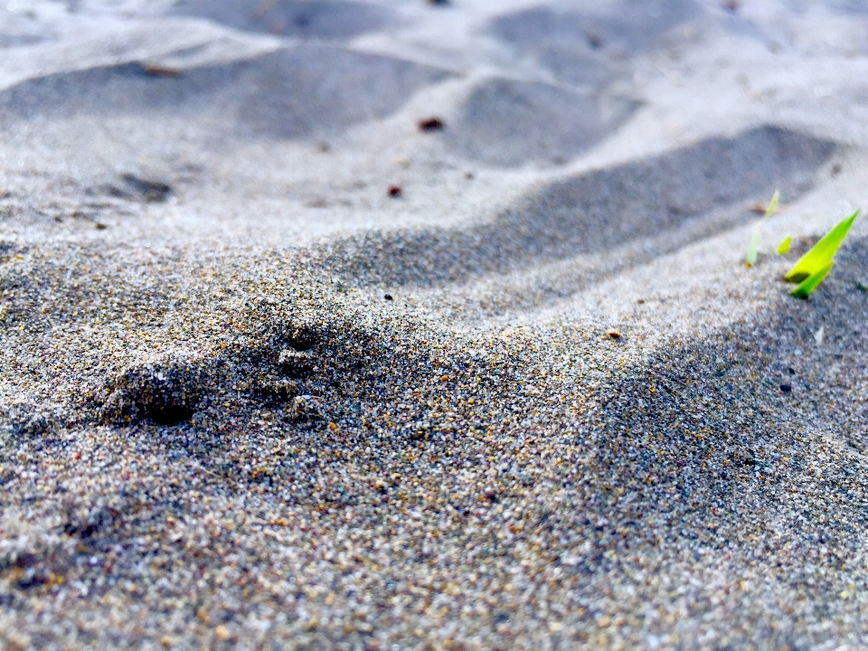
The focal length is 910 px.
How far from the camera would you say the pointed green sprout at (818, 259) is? 0.258 m or so.
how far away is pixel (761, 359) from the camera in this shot I'd estimate 0.245 m.
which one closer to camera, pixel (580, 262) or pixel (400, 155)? Pixel (580, 262), by the look of it.
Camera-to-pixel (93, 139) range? It's 0.317 m away.
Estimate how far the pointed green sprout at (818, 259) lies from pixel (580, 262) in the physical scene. Roughly 0.069 m.
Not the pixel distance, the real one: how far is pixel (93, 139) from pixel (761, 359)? The distance is about 0.232 m.
